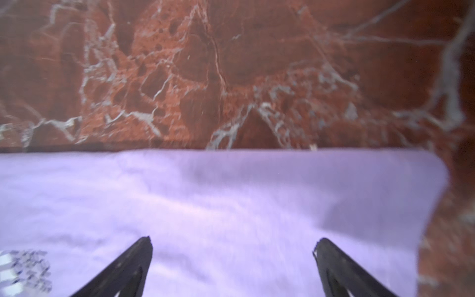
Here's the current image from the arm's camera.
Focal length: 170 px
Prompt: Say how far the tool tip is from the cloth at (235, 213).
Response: 2.8 centimeters

